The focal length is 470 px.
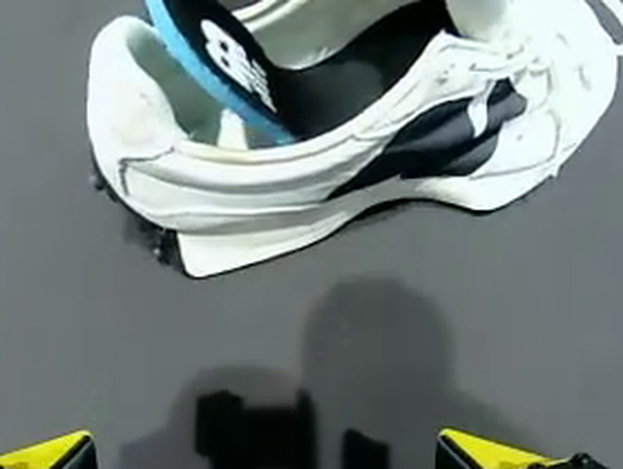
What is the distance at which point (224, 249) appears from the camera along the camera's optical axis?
0.713 feet

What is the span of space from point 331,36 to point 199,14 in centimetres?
8.9

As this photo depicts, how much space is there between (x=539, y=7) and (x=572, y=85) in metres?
0.048

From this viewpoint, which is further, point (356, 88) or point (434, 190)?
point (434, 190)

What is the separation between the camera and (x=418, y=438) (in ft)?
0.680

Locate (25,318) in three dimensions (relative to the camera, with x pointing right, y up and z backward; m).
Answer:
(-0.153, -0.043, -0.218)

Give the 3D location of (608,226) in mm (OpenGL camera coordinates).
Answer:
(179, 8, -245)

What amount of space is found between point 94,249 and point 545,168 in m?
0.243

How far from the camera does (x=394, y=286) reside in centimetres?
23.1

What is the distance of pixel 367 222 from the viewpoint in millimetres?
241

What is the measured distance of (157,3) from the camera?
0.112 metres

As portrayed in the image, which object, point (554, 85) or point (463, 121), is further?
point (554, 85)

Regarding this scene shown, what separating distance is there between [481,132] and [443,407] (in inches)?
5.05

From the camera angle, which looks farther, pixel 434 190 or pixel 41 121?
pixel 41 121

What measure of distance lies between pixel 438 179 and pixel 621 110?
0.586 feet

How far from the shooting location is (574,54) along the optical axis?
20.2cm

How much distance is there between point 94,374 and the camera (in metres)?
0.211

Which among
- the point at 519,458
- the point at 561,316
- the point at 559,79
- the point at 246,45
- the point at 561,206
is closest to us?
the point at 519,458

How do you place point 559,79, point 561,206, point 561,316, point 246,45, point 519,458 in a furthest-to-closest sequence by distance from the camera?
point 561,206 > point 561,316 > point 559,79 > point 246,45 > point 519,458

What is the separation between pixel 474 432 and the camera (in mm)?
208

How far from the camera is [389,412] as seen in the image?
21.1 centimetres

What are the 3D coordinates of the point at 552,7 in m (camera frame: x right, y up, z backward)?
(0.116, 0.109, -0.185)

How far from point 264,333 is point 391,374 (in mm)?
64
